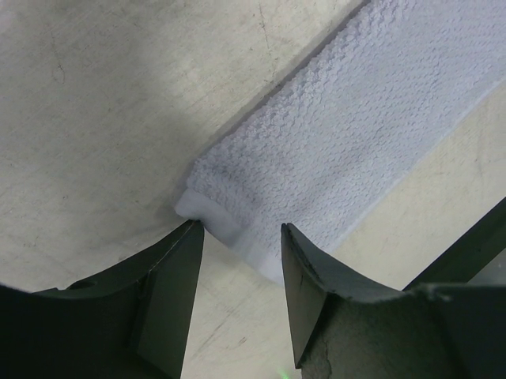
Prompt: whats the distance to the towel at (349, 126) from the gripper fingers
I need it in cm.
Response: approx. 8.1 cm

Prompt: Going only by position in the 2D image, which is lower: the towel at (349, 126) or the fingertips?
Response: the fingertips

